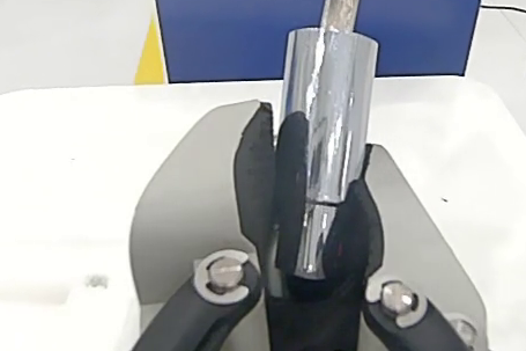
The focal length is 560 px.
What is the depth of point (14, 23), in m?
1.996
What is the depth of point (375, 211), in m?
0.106
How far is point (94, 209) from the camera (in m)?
0.493
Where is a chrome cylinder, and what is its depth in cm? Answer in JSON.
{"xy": [330, 66], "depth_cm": 11.6}
